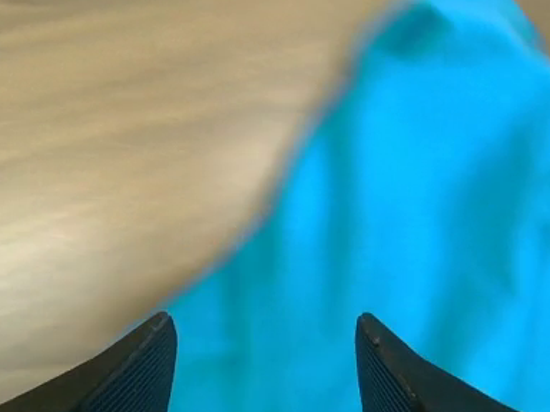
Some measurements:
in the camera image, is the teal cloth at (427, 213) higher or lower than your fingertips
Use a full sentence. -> In the camera image, the teal cloth at (427, 213) appears higher than the fingertips.
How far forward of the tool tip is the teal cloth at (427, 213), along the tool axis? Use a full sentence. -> The forward distance from the fingertips along the tool axis to the teal cloth is 0.094 m.
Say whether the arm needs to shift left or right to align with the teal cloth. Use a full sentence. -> Relative to the end effector, the teal cloth falls on the right.
